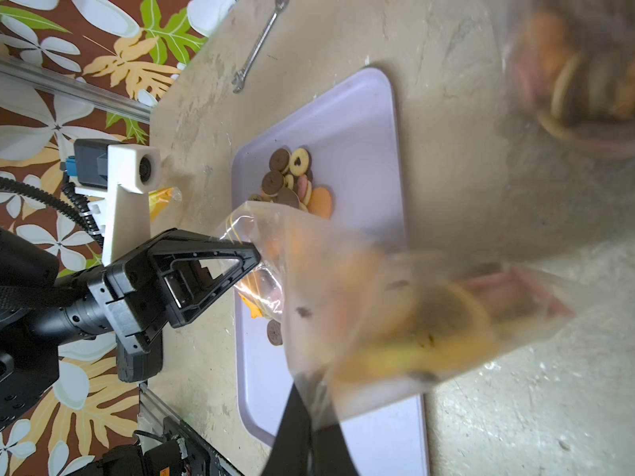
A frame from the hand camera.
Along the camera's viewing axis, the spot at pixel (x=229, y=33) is 459 mm out.
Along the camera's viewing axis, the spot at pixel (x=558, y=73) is 147 mm out.
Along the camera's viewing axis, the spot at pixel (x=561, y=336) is 173 mm out.
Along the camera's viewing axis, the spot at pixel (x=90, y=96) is 676 mm out.
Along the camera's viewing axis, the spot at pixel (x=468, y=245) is 208 mm out.
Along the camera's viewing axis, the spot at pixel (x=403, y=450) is 232 mm out.
